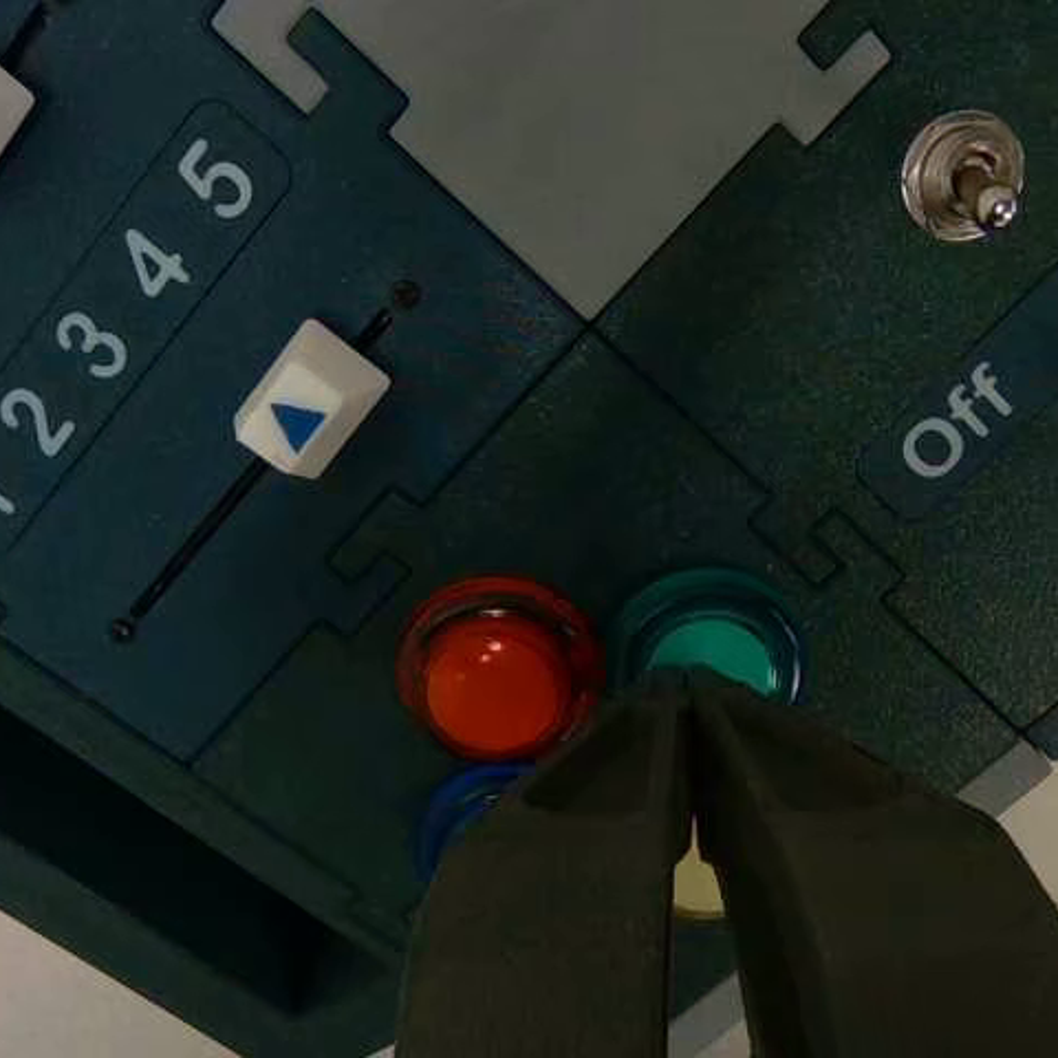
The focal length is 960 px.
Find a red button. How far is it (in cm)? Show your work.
Position in the image: (497, 660)
Opposite edges: (434, 732), (564, 602)
Size in pixels = √((564 − 434)² + (732 − 602)²) = 184 px
True size ≈ 2.8 cm
Depth = focal length × true size / size in pixels = 960 × 2.8 / 184 = 14.6 cm
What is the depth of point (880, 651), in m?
0.153
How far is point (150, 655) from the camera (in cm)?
15.0
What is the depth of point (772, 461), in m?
0.142
